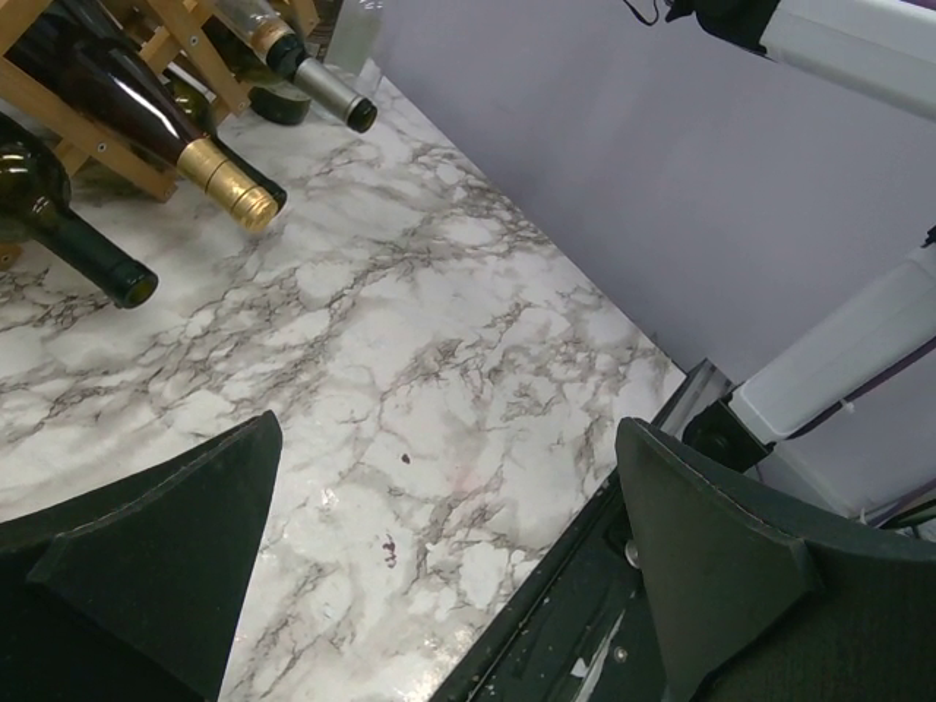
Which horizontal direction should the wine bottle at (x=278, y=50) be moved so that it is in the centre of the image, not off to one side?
right
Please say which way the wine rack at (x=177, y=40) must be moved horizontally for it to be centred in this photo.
right
